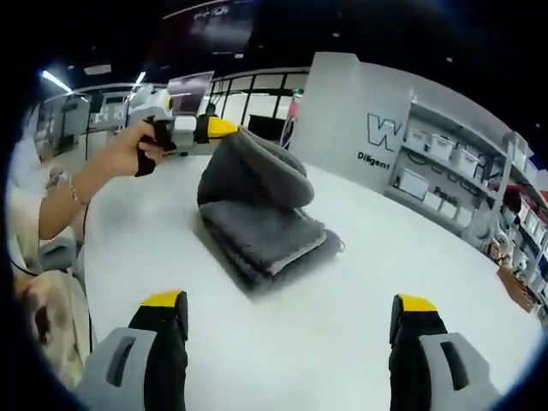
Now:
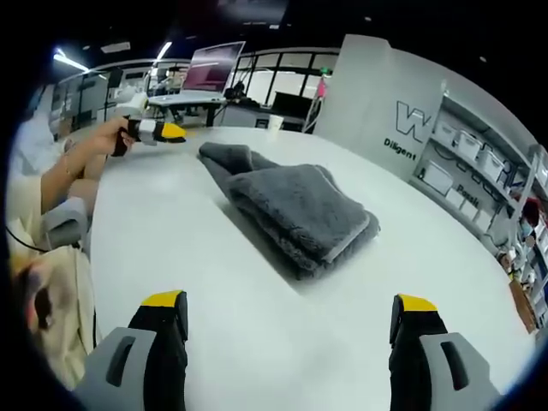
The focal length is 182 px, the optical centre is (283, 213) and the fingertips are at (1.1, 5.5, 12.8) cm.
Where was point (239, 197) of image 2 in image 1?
[208, 222]
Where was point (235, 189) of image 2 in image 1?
[204, 216]
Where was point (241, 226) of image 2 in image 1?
[208, 246]
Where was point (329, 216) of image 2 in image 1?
[279, 234]
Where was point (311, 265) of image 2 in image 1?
[256, 277]
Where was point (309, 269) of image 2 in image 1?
[255, 281]
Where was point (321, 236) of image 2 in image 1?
[269, 252]
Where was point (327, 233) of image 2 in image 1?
[276, 249]
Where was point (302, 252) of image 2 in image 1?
[252, 266]
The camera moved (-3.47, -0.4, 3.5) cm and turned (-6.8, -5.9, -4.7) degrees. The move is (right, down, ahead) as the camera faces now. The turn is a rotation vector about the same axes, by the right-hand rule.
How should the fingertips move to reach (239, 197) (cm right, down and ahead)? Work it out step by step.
Match in image 1: (208, 222)
Lens distortion: too large to triangulate
Estimated depth ≈ 22.7 cm
Right of the camera ≈ -5.7 cm
Down from the camera ≈ -2.1 cm
From the fingertips = (right, down, depth) − fingertips = (-5.7, -2.1, 22.7) − (1.1, 5.5, 12.8) = (-6.8, -7.6, 9.9) cm
Is that point where the fingertips would close? no
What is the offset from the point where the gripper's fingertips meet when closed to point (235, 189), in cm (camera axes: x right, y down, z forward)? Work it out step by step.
Match in image 1: (204, 216)
Lens distortion: too large to triangulate
Estimated depth ≈ 22.2 cm
Right of the camera ≈ -6.1 cm
Down from the camera ≈ -3.0 cm
From the fingertips = (right, down, depth) − fingertips = (-6.1, -3.0, 22.2) − (1.1, 5.5, 12.8) = (-7.2, -8.5, 9.4) cm
Is that point where the fingertips would close? no
